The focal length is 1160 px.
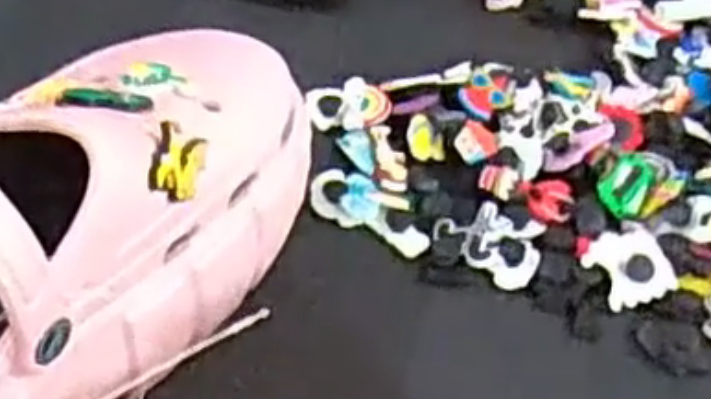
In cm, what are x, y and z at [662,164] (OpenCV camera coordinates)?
(13.4, -1.5, 51.6)

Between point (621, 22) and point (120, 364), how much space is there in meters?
0.337

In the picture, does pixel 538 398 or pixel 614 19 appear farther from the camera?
pixel 614 19

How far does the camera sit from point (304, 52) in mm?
576

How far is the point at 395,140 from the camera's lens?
52.1cm

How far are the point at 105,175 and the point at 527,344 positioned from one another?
0.188 metres

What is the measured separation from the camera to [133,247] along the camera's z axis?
0.369 m

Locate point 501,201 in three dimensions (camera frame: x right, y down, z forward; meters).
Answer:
(0.062, 0.001, 0.498)

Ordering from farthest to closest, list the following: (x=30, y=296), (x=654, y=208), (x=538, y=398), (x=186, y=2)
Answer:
(x=186, y=2) > (x=654, y=208) > (x=538, y=398) > (x=30, y=296)

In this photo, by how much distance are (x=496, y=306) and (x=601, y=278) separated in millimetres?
44

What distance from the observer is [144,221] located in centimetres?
36.9

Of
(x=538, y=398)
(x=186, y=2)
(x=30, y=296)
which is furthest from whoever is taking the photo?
(x=186, y=2)

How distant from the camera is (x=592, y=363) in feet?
1.489

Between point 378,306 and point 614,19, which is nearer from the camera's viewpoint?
point 378,306

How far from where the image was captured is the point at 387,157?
0.514 metres

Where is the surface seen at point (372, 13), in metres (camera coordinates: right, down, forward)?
(0.009, -0.097, 0.607)

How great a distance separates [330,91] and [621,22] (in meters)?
0.162

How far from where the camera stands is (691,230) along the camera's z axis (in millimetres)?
491

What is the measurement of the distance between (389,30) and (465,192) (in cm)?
13.2

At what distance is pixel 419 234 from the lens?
488 mm

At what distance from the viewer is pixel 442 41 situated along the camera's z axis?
59.7 cm

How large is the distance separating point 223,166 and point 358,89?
0.152m

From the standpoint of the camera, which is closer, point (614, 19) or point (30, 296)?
point (30, 296)
